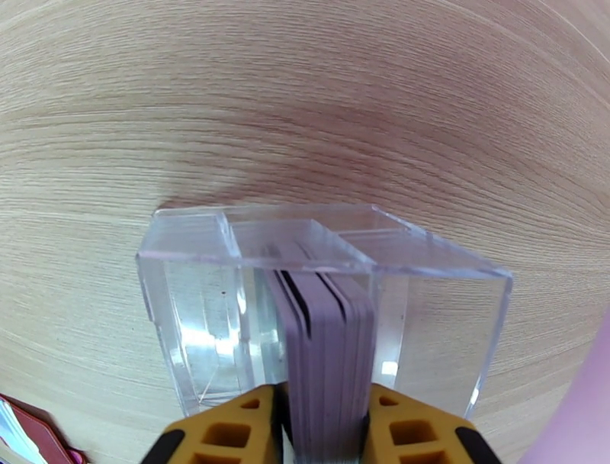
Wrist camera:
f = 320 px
[INFO] real distance pixel (x=506, y=81) to the credit cards at (x=324, y=336): 16 centimetres
[INFO] pixel (x=248, y=119) depth from viewpoint: 12 centimetres
[INFO] true distance pixel (x=248, y=119) to pixel (x=296, y=429): 11 centimetres
[INFO] pixel (x=506, y=81) or the credit cards at (x=324, y=336) farther away: Pixel (x=506, y=81)
